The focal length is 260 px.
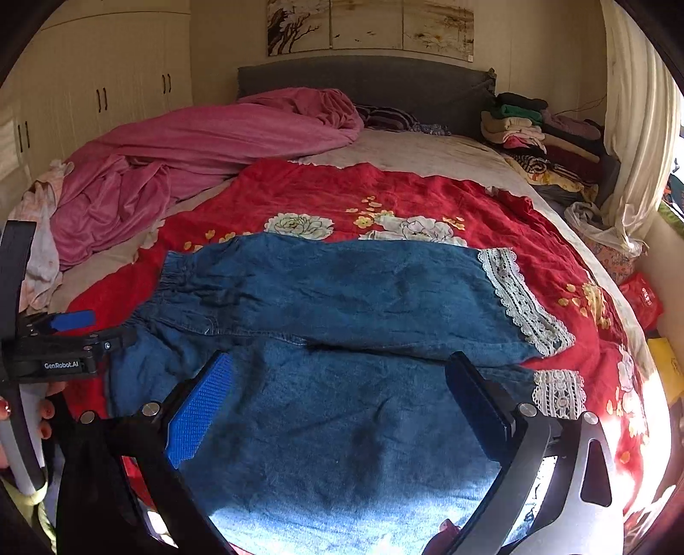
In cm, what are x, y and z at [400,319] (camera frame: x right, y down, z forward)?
(6.3, 4.1, 26.6)

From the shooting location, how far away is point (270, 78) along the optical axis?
1729 mm

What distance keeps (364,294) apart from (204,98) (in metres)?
2.994

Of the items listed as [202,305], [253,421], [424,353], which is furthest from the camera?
[202,305]

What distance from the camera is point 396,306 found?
0.926 feet

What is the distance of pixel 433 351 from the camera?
23.0cm

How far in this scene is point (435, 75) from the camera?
57.84 inches

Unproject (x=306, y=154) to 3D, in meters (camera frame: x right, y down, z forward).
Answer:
(-0.123, -0.466, 0.884)

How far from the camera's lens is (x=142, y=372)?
0.603 feet

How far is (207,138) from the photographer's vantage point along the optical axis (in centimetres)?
61.2

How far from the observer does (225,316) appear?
26.5 centimetres

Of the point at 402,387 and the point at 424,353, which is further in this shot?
the point at 424,353

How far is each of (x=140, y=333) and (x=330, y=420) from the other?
208mm

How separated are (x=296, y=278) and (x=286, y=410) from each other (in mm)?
165

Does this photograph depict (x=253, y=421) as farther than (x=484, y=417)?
Yes

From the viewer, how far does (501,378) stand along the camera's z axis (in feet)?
0.669

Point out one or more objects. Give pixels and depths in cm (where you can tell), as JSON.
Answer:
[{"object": "crumpled pink sheet", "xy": [193, 150], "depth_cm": 58.9}, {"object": "curtain", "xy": [637, 128]}, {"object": "red floral blanket", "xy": [385, 197]}, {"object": "grey headboard", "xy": [385, 81], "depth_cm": 159.5}]

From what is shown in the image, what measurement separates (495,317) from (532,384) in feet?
0.335
